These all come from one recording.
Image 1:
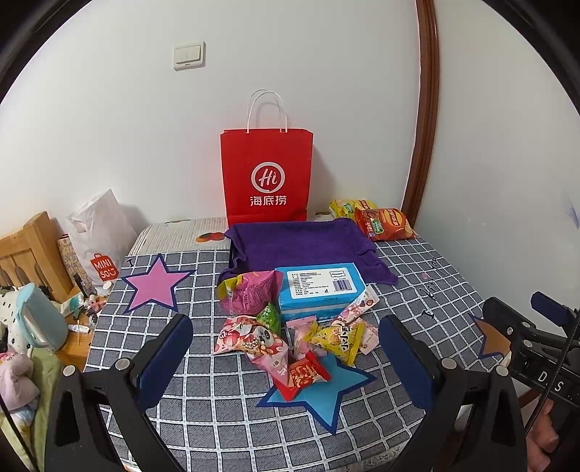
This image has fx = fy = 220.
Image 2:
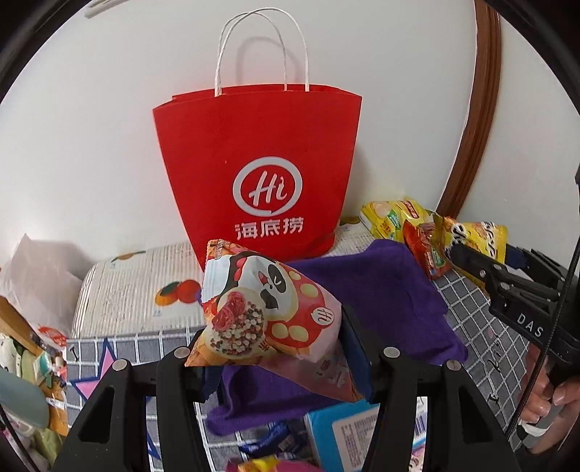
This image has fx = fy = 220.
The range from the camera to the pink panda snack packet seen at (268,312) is 8.3 centimetres.
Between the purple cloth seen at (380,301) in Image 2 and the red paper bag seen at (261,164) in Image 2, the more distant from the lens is the purple cloth.
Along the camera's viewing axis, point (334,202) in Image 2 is 30.2 centimetres out.
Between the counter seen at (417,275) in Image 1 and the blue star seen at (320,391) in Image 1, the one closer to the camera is the blue star.
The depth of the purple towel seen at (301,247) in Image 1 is 56.0 centimetres.
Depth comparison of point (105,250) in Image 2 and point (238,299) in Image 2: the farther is point (105,250) in Image 2.
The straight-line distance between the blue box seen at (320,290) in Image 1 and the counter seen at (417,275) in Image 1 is 29.4 centimetres.
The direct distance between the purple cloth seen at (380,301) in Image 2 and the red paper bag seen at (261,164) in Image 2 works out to 26.7 centimetres.
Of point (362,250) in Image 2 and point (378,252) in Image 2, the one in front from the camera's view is point (378,252) in Image 2.
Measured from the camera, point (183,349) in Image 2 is 7.3 centimetres away.
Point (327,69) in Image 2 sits 25.8 centimetres from the camera.
